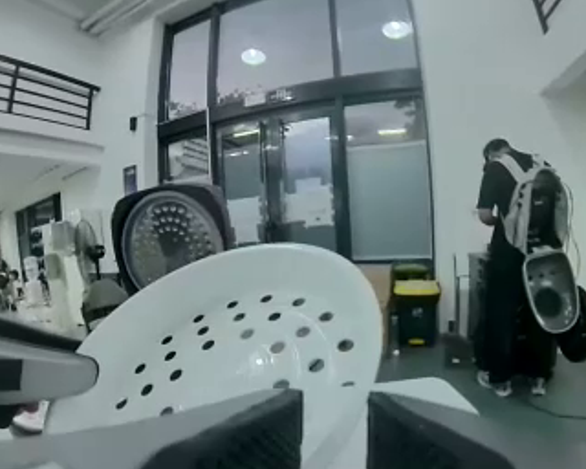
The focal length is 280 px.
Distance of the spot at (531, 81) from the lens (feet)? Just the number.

6.2

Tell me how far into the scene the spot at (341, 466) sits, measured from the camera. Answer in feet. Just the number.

1.1

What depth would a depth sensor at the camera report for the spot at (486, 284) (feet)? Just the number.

4.8

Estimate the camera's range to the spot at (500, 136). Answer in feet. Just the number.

6.8

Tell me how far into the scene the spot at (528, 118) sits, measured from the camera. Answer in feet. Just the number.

6.4

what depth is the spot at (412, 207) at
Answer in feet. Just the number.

8.8

